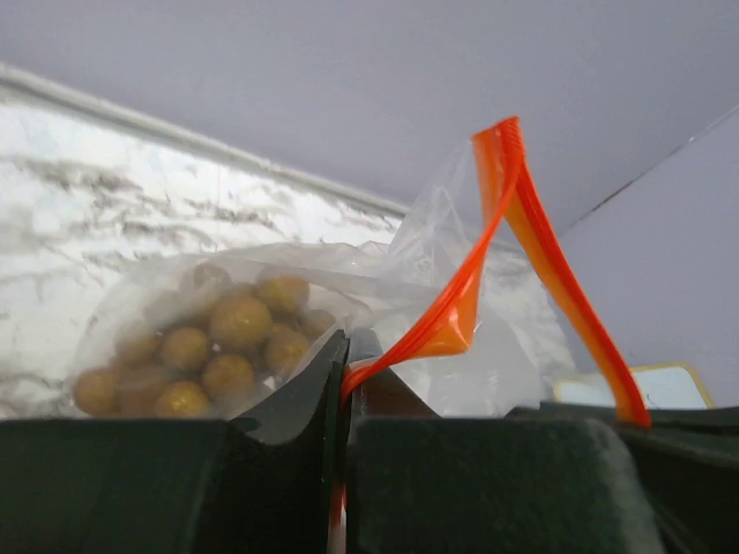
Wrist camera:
the point at column 278, row 227 z-depth (centimeters): 53.7
front-most of the point at column 390, row 102, the point at column 507, row 302: point at column 390, row 102
nearer item, the point at column 631, row 287 vs the point at column 311, row 154: point at column 311, row 154
larger camera distance the point at column 79, row 311 or the point at column 394, row 25: point at column 394, row 25
